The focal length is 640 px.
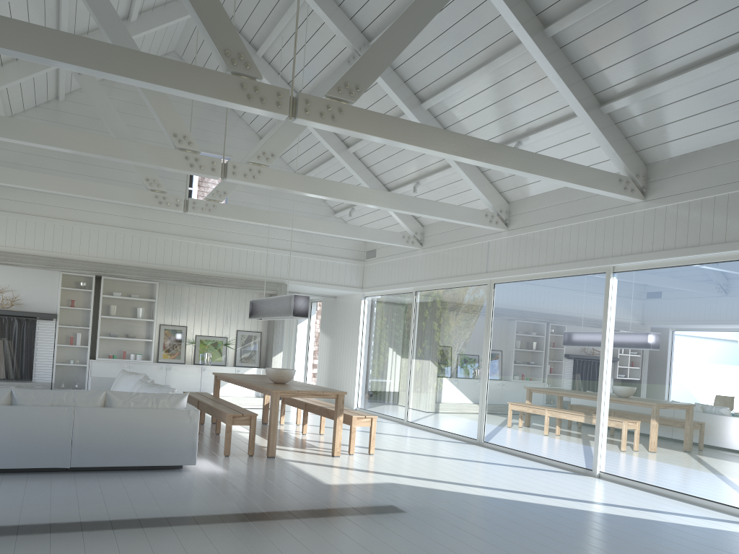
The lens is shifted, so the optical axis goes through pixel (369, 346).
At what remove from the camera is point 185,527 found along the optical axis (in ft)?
13.9

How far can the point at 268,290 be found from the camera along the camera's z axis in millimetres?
12097

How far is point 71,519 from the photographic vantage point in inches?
167

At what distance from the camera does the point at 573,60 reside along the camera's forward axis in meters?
6.34

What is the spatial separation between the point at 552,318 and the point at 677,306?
1.77 metres

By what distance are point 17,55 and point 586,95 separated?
5.09 meters

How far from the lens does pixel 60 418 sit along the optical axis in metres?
5.53

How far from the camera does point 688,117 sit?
20.0 feet

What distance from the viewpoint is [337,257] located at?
12795mm

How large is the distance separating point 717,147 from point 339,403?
4677mm

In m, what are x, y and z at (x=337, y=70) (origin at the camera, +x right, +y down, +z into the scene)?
(-0.39, -3.36, 7.73)

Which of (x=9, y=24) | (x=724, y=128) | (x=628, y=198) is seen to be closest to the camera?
(x=9, y=24)

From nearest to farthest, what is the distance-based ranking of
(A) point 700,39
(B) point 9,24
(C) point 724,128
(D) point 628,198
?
(B) point 9,24 → (A) point 700,39 → (C) point 724,128 → (D) point 628,198

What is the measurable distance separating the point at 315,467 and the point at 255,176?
11.0 ft

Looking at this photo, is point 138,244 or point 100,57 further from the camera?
point 138,244

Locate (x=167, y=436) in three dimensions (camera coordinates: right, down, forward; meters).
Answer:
(-1.88, 0.84, 5.94)

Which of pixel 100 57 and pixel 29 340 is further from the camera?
pixel 29 340

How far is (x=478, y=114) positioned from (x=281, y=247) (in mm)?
5464

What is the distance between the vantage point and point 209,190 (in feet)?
49.3

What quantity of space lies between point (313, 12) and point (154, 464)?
19.6ft

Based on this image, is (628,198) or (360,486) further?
(628,198)

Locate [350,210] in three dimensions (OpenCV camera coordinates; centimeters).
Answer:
(-36, -255, 1194)

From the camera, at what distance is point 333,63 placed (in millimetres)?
8775
